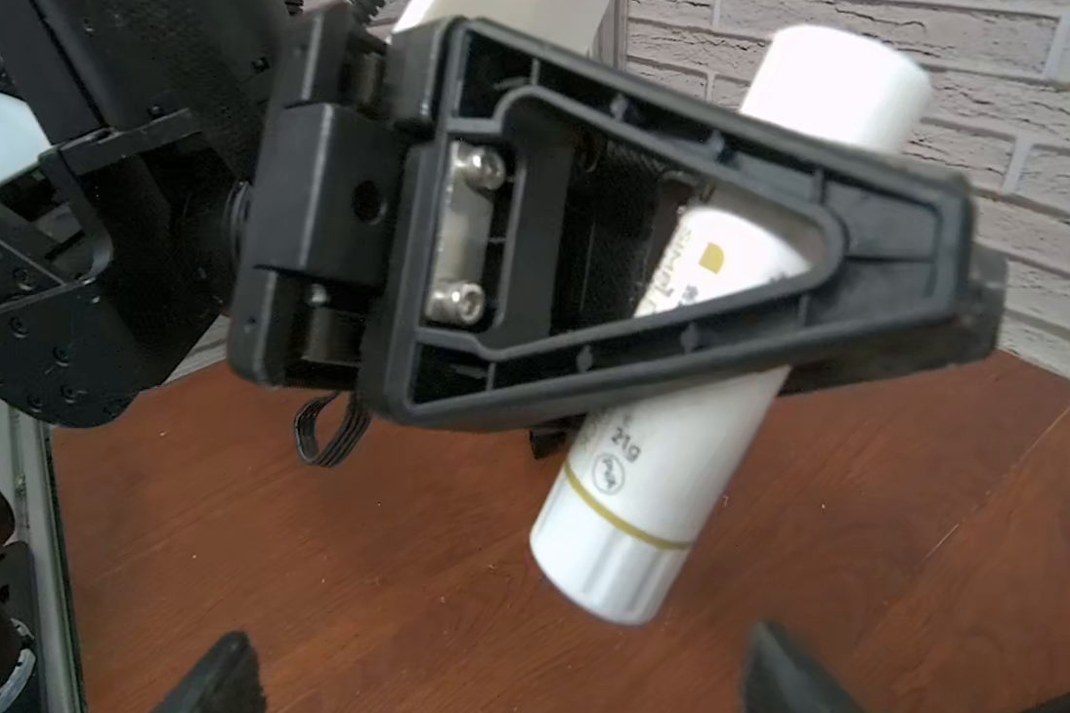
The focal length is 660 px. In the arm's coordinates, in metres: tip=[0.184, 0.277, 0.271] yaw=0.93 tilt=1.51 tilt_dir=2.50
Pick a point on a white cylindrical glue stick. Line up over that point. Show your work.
White cylindrical glue stick: pixel (652, 459)
Where the gripper would land: below the image
Offset right in the image ≈ 0.026 m
Offset up in the image ≈ 0.017 m
Image right, in the arm's axes = (cos(yaw), sin(yaw)) = (cos(0.93), sin(0.93)) = (0.598, 0.802)
Image up, in the arm's axes = (-sin(yaw), cos(yaw)) = (-0.802, 0.598)
Move = offset right · image right + offset up · image up = 0.026 · (0.598, 0.802) + 0.017 · (-0.802, 0.598) = (0.002, 0.031) m
Goal = tip + move = (0.184, 0.277) + (0.002, 0.031) = (0.186, 0.308) m
Distance to move = √(0.002² + 0.031²) = 0.031 m
Lined up already (within 0.02 m)? 0.031 ≥ 0.02, so no
